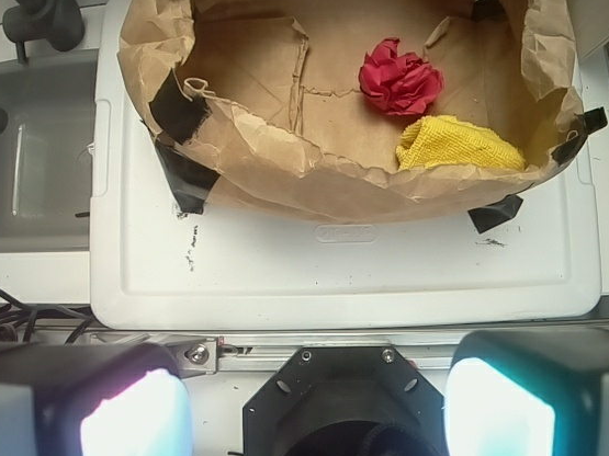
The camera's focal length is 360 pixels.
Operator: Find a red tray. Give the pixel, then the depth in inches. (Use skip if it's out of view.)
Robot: skip
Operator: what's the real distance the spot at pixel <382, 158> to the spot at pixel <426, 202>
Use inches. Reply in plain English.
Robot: About 5.1 inches, straight-line.
